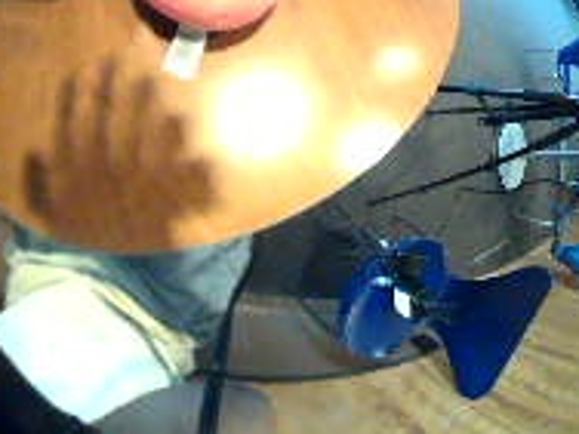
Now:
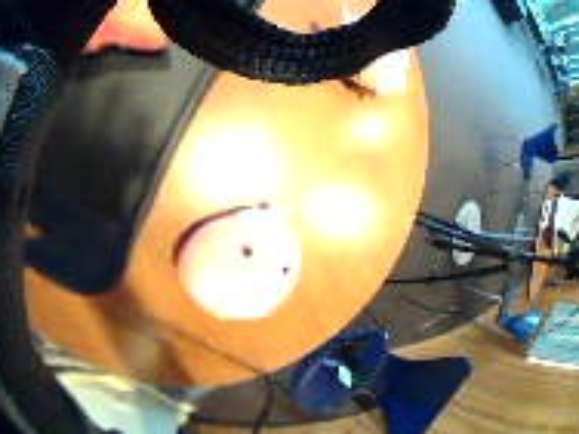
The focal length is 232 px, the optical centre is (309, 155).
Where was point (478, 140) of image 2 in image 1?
[513, 54]
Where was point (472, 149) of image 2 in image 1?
[508, 63]
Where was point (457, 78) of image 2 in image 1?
out of view
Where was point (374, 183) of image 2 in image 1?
out of view
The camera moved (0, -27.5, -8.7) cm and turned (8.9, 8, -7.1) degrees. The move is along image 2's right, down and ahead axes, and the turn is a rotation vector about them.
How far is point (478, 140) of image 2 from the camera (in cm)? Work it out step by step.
Match in image 1: (513, 54)
Lens distortion: too large to triangulate
Depth by eye: about 200.3 cm
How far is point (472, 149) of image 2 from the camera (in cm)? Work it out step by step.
Match in image 1: (508, 63)
Lens distortion: too large to triangulate
Depth by eye: about 194.0 cm
